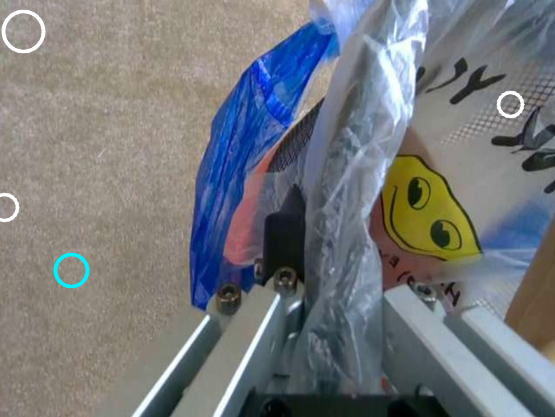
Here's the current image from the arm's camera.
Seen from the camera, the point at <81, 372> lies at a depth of 324mm.
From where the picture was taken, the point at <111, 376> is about 335mm away.
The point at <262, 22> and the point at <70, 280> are 503mm apart.
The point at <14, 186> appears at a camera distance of 340mm.
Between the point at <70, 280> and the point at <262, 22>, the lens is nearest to the point at <70, 280>.
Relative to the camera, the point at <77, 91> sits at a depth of 398mm.
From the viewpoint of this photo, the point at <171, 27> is 496mm away.
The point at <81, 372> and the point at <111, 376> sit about 31mm from each other.
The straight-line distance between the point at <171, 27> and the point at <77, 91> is 179mm.
